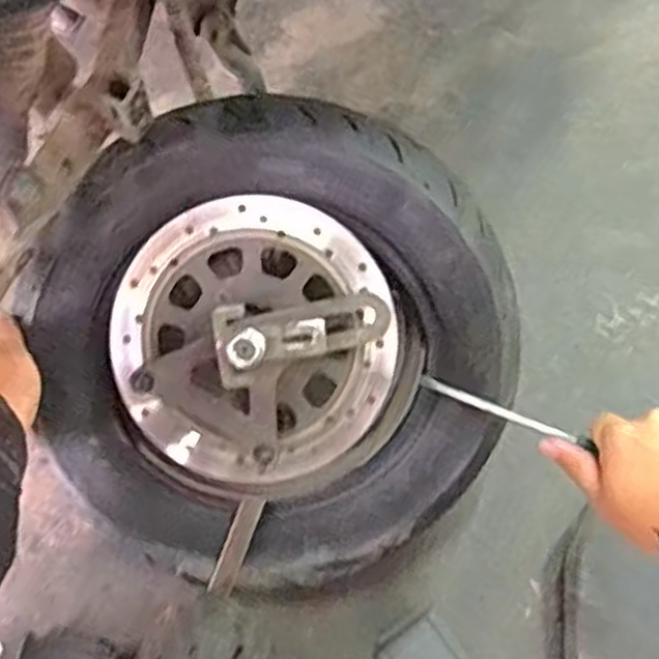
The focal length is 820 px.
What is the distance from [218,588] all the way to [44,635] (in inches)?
6.63

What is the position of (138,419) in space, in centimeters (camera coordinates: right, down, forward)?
(-14.8, 6.9, 62.8)

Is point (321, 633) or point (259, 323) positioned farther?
point (321, 633)

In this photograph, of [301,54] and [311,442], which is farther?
[301,54]

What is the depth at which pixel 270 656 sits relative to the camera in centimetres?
65.2

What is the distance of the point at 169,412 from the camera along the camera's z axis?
616 millimetres

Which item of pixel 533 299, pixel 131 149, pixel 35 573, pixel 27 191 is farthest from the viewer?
pixel 533 299

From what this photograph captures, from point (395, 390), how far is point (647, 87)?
496mm

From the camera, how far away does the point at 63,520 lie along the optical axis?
2.417ft

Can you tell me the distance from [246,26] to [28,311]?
442mm

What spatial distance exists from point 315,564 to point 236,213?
30.0 cm

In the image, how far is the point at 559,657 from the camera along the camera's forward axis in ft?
2.411

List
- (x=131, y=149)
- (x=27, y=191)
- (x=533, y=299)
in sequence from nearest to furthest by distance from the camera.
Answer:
(x=27, y=191)
(x=131, y=149)
(x=533, y=299)

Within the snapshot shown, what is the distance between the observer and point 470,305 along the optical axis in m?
0.625

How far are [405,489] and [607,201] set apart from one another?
0.402 metres

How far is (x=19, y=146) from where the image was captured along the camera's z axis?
48.6cm

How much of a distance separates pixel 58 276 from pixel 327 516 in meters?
0.290

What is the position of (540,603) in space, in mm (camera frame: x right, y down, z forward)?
(190, 248, 755)

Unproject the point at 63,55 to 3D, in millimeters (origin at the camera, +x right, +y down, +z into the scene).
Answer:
(-174, -179, 531)

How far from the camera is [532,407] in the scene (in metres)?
0.814

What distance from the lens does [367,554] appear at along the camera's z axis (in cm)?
69.1

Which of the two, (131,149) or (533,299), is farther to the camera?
(533,299)

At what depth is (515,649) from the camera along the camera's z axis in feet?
2.452
